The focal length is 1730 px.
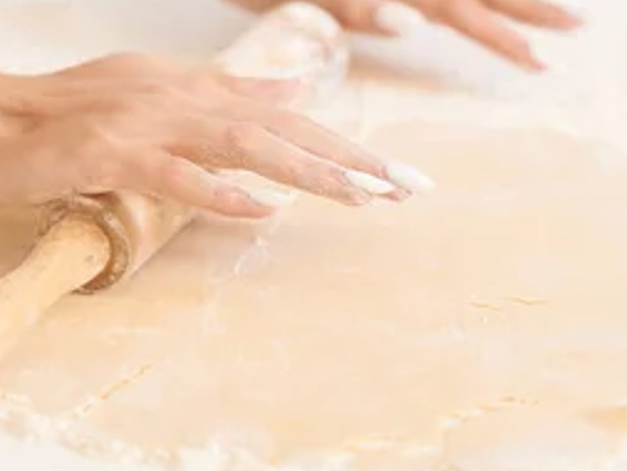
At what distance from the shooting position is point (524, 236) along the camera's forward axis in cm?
96

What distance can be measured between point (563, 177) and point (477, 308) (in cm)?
18

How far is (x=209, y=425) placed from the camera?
0.79 meters

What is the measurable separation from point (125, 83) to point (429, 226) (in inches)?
7.5

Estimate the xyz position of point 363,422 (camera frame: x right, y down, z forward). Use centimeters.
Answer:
(2, 8, 79)

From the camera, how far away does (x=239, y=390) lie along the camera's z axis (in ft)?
2.68

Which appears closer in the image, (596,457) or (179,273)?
(596,457)

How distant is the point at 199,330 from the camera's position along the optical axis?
34.3 inches

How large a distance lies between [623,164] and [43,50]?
1.40ft

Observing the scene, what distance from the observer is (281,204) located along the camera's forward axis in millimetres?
978

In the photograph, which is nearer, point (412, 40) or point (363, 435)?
point (363, 435)

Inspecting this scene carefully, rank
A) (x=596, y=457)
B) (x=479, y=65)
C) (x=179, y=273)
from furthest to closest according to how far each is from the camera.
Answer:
(x=479, y=65) → (x=179, y=273) → (x=596, y=457)

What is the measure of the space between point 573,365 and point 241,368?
16 centimetres

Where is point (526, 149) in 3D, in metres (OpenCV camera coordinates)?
(0.13, -0.05, 1.08)

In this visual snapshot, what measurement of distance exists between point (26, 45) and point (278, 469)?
57cm

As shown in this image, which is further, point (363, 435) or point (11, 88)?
point (11, 88)

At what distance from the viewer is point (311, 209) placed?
101cm

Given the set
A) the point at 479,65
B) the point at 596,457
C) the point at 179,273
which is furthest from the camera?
the point at 479,65

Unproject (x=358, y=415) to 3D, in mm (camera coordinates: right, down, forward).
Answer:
(20, 82, 796)

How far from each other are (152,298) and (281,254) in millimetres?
86

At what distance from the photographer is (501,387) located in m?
0.82

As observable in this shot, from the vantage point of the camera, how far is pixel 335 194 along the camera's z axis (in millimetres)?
874

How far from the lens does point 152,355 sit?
848 mm
